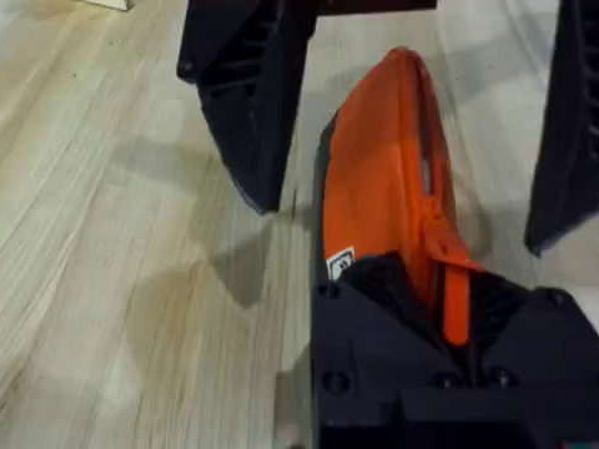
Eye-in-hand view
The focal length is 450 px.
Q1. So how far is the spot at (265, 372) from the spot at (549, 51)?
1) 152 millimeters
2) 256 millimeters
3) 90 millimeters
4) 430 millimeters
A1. 4

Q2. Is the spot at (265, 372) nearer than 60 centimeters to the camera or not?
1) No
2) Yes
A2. 2

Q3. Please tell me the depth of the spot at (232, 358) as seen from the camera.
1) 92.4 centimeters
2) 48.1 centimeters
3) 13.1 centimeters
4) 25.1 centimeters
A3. 4

